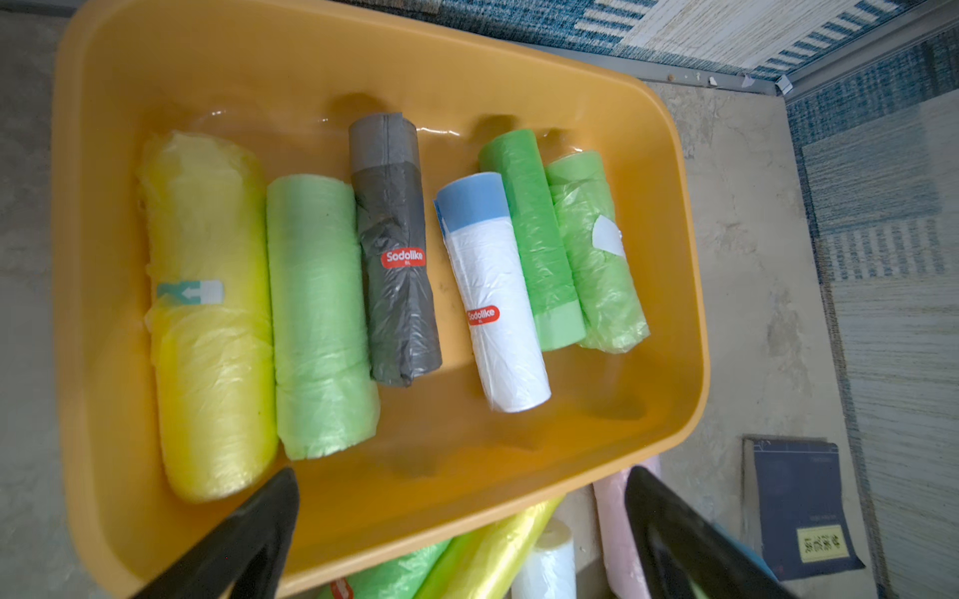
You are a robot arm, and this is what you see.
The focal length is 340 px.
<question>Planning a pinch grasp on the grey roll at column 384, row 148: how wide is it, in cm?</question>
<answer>3.5 cm</answer>
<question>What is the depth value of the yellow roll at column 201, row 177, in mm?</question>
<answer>It's roughly 153 mm from the lens.</answer>
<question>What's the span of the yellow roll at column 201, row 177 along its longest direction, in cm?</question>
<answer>15.5 cm or so.</answer>
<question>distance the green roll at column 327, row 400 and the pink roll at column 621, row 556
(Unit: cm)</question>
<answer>It comes to 24.9 cm.</answer>
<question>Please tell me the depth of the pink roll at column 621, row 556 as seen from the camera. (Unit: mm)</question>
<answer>Approximately 254 mm.</answer>
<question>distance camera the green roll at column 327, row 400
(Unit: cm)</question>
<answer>16.4 cm.</answer>
